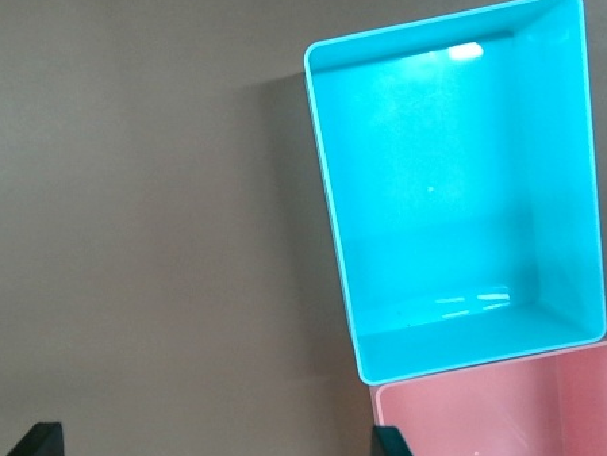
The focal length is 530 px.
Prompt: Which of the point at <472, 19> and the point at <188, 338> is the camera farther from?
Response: point at <188, 338>

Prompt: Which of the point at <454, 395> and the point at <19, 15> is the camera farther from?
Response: point at <454, 395>

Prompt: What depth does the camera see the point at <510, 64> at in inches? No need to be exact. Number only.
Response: 23

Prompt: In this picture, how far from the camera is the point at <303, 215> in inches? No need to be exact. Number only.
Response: 23

